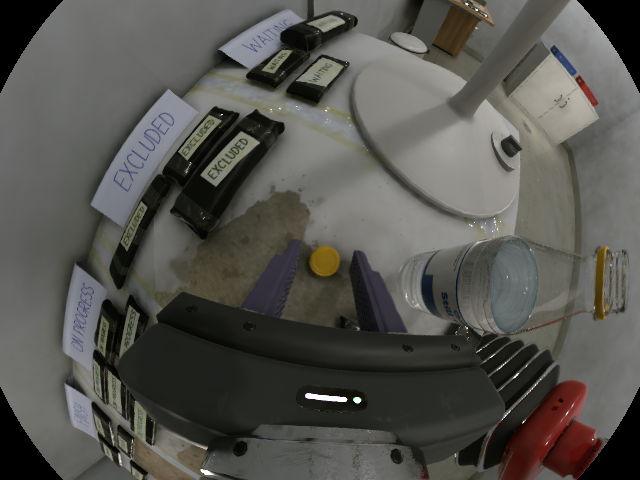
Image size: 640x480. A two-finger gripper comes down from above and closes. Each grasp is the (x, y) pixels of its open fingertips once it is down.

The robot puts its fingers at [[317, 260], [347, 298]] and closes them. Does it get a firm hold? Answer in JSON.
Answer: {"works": false, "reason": "finger_hits_object"}

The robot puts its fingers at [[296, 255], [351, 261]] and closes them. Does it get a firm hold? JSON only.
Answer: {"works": true}

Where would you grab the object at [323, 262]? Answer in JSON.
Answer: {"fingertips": [[308, 243], [339, 280]]}

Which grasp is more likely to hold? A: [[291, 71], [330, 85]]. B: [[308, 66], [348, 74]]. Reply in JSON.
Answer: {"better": "B", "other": "finger_hits_object"}

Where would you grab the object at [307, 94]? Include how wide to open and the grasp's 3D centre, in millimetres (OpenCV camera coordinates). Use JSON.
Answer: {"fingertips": [[299, 72], [341, 86]], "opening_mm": 73, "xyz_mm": [0, -247, 260]}

